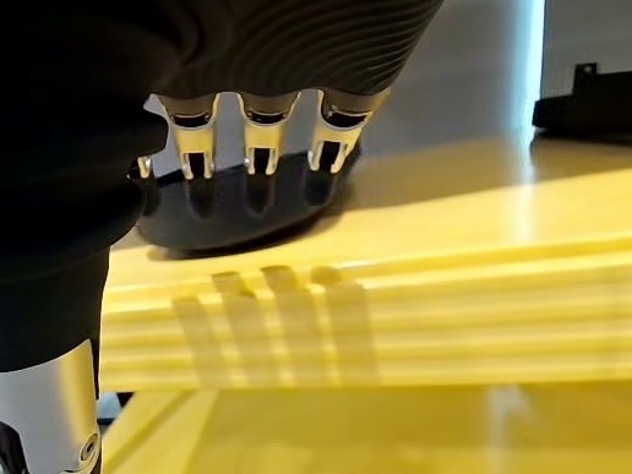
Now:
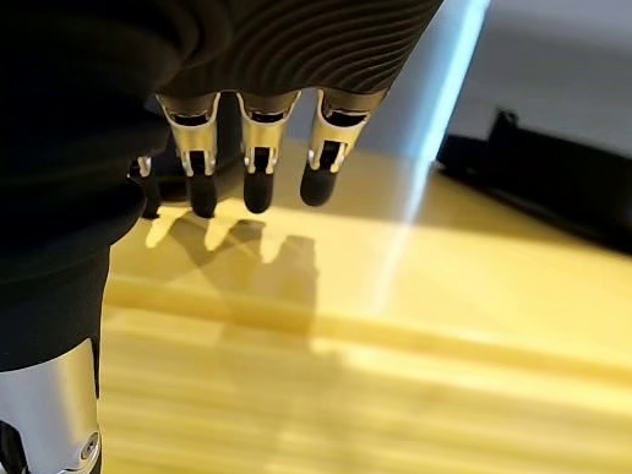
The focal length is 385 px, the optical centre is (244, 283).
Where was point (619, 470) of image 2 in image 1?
out of view
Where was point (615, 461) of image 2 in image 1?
out of view
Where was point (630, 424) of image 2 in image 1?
out of view
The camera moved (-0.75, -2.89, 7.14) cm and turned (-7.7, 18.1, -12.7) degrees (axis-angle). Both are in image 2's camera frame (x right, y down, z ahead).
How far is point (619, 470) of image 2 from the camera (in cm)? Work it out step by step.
Match in image 1: out of view, so can't triangulate
Depth ≈ 11.9 cm
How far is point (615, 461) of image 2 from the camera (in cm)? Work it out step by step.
Match in image 1: out of view, so can't triangulate
Depth ≈ 11.9 cm
